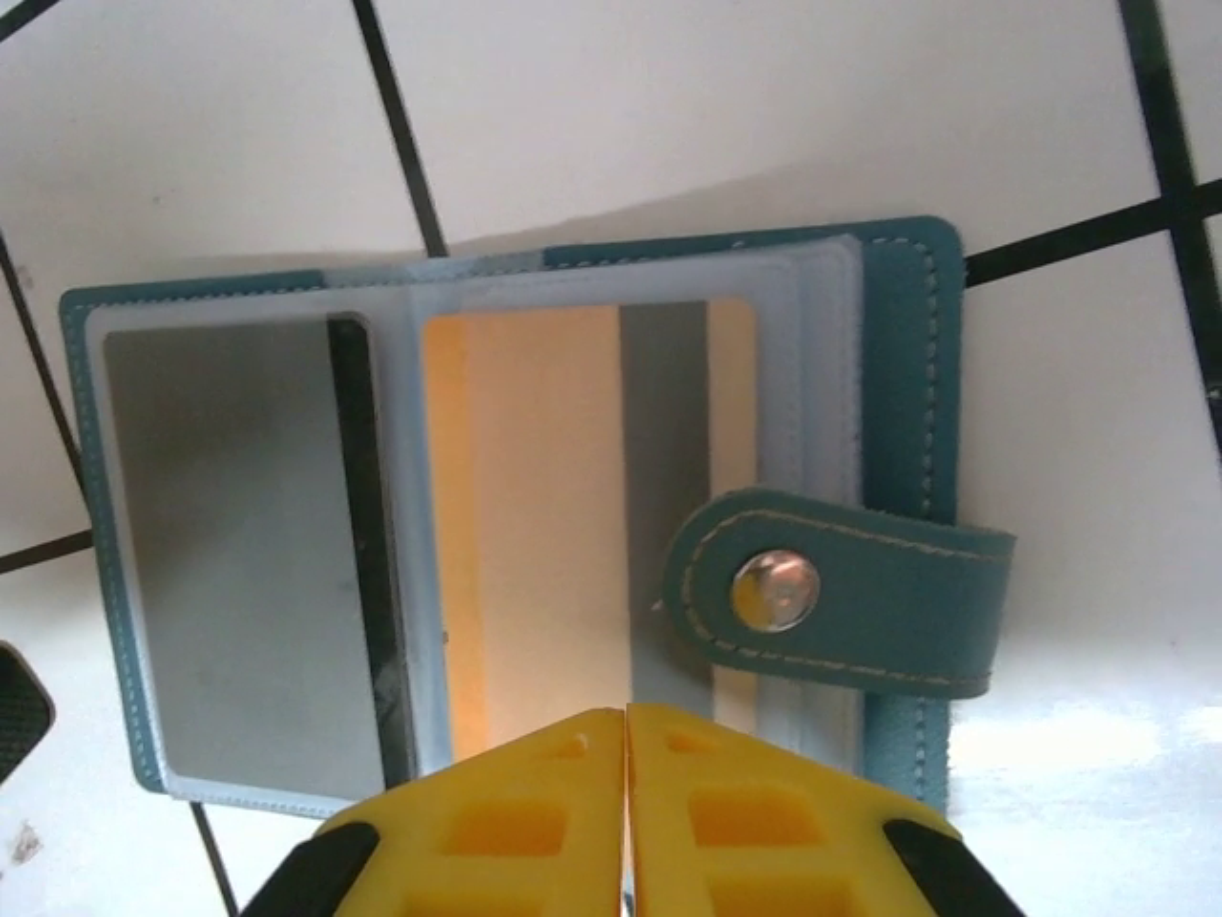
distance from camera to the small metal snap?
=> Around 3.9 in.
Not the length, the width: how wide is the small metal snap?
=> Around 0.4 in across.
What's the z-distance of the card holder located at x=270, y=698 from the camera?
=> Around 5.5 in.
